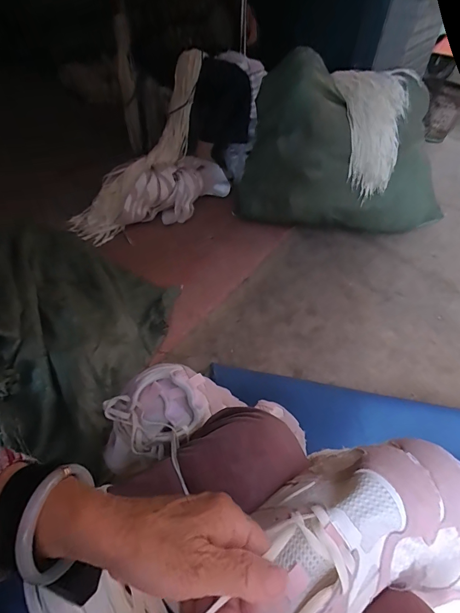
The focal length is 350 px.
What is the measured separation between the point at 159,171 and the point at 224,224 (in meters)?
0.32

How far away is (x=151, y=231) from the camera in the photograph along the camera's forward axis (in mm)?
1370

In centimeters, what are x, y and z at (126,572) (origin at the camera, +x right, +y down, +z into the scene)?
(-5.7, 14.8, 19.4)

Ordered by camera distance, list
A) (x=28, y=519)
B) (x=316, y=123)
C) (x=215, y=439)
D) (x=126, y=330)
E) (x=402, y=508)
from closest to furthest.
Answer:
(x=28, y=519)
(x=402, y=508)
(x=215, y=439)
(x=126, y=330)
(x=316, y=123)

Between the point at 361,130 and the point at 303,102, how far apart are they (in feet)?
0.72

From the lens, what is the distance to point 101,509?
0.705 ft

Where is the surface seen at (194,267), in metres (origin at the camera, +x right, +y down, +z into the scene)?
(-0.128, -0.140, 1.250)

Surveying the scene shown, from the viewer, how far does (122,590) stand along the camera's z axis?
282mm

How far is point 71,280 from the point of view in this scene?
0.92m

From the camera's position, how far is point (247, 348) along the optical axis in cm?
99.3

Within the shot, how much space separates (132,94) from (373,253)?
1.38 m

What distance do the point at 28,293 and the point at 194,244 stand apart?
0.64 metres

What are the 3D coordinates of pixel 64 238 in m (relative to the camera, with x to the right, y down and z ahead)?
(-0.502, -0.205, 1.057)

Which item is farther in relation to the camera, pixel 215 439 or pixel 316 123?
pixel 316 123

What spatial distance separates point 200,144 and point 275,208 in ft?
1.91

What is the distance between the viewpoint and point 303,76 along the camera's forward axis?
119.4 cm

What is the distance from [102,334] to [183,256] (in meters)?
0.58

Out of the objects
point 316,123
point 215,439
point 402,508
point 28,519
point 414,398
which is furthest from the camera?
point 316,123

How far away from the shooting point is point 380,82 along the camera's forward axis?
1211 mm

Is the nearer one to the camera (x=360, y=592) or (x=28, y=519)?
(x=28, y=519)

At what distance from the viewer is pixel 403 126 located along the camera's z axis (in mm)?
1218

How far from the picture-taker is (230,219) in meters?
1.42

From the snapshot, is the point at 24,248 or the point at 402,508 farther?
the point at 24,248
